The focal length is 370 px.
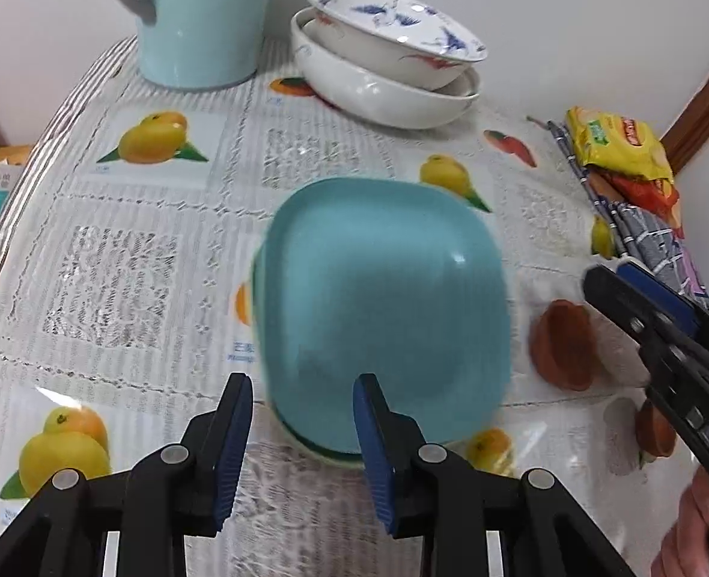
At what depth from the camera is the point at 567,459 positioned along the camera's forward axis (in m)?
0.228

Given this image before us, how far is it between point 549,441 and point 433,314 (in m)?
0.139

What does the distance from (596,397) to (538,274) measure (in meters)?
0.123

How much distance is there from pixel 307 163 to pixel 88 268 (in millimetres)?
176

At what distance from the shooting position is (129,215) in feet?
0.673

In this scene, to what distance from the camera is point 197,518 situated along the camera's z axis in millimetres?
60

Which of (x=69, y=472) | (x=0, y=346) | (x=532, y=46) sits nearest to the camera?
(x=69, y=472)

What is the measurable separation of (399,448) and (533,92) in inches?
23.02

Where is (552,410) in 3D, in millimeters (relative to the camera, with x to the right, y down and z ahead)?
(155, 91, 244)

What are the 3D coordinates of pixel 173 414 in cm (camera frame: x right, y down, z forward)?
(-9.1, 6.5, 16.4)

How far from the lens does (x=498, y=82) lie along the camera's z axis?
45.5 centimetres

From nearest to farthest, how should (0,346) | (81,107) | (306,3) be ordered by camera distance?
(0,346), (81,107), (306,3)

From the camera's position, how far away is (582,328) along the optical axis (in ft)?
0.853

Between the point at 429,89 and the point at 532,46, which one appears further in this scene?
the point at 532,46

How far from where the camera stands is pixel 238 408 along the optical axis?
9.5 centimetres

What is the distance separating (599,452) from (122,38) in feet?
2.181

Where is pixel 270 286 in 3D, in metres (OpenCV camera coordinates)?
(-0.042, -0.001, 0.181)

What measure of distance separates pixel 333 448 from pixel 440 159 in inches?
10.48

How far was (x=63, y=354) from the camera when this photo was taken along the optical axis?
15.4 cm

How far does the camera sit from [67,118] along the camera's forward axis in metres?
0.226

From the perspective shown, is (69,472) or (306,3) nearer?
(69,472)

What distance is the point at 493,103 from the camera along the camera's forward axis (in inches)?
18.18

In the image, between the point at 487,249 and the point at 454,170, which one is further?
the point at 454,170
